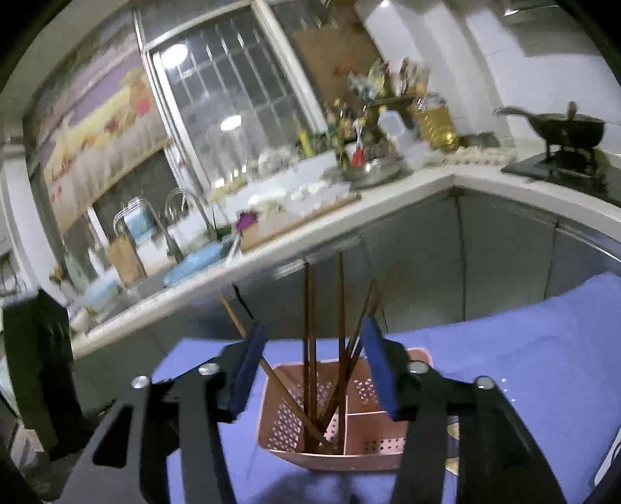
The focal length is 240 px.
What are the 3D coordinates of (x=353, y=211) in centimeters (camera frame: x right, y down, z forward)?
(10.9, -14.2, 62.4)

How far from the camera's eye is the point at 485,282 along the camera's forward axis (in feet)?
2.22

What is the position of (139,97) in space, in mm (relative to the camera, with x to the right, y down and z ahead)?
(-924, -892, 777)

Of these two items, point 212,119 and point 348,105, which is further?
point 212,119

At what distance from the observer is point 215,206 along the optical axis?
102.6 centimetres

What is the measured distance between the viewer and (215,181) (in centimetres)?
117.2

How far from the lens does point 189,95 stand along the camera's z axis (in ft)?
3.16

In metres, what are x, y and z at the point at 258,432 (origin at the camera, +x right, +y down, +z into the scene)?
(-0.052, 0.159, 0.183)

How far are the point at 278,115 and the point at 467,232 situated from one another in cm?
111.2

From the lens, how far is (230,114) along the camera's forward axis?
1.08 m

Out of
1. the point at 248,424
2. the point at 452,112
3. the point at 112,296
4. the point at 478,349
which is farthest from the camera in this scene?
the point at 112,296

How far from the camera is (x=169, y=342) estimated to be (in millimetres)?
668

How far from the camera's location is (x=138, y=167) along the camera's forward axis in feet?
3.14

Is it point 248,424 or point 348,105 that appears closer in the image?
point 248,424

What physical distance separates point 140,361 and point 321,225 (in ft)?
2.70

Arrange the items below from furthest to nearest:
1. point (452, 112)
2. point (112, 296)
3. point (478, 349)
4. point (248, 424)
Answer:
point (112, 296), point (452, 112), point (248, 424), point (478, 349)

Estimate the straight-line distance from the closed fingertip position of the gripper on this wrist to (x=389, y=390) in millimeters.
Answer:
63

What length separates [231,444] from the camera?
0.27 m

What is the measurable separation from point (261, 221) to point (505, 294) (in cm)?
89.4

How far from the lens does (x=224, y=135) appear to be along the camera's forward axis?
3.620ft

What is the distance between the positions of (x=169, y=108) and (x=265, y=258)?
1.07 metres

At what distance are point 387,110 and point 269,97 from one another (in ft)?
2.21

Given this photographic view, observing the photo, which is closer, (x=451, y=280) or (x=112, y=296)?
(x=451, y=280)

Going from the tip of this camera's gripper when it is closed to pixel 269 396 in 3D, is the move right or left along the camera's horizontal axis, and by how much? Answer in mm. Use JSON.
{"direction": "left", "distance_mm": 45}

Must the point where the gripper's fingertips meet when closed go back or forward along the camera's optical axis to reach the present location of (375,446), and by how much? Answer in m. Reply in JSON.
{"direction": "forward", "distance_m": 0.085}

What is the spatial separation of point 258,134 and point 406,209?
943 millimetres

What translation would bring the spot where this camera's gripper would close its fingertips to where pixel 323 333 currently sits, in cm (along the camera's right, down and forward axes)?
(3.1, 18.2, 61.5)
